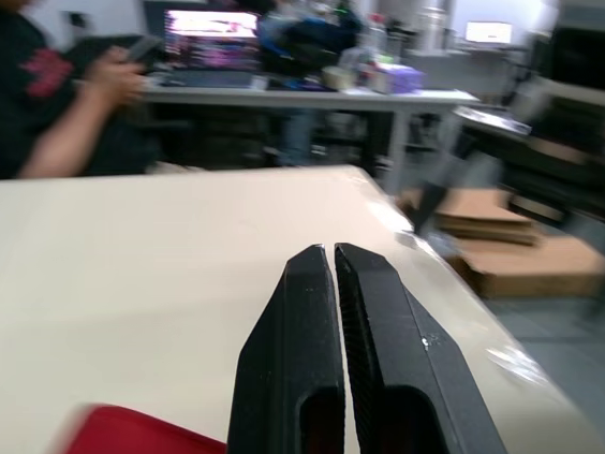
Please report the distance between the lens and the point at x=308, y=250.
Options: 13.2 cm | 8.8 cm
8.8 cm
Which lies at a shorter distance from the camera: the point at x=349, y=273 or the point at x=366, y=186?
Options: the point at x=349, y=273 | the point at x=366, y=186
the point at x=349, y=273
If I'm looking through this camera, how far away is the point at x=90, y=99?
Options: 81.8 cm | 49.7 cm | 30.2 cm
81.8 cm
Say the depth of the point at x=13, y=35.
Options: 77.7 cm | 165.1 cm | 745.9 cm | 351.0 cm
77.7 cm
How far into the scene is the point at x=75, y=433, counting from the camera?
Options: 34.3 cm | 21.6 cm | 13.7 cm
21.6 cm
What's the spatial distance between the point at x=308, y=250 and the point at x=13, y=35?
Options: 95.8 cm | 201.4 cm
95.8 cm
Guess how far the point at x=501, y=182 is from the lens.
Options: 22.7 cm | 10.5 cm
22.7 cm
